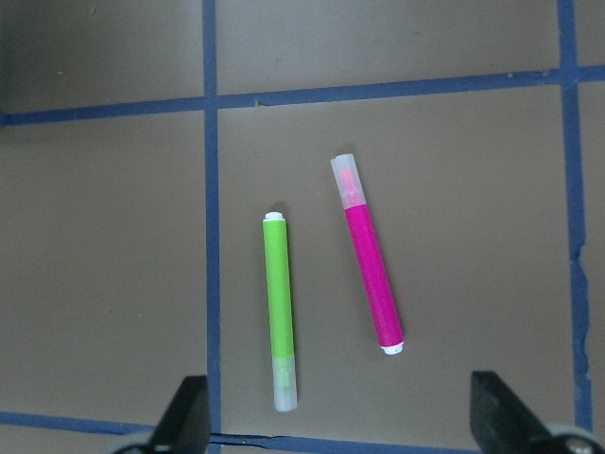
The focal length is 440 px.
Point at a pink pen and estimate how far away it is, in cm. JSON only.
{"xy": [388, 325], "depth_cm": 28.0}
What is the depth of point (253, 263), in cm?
31.2
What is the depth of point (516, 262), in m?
0.278
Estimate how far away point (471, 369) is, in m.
0.281
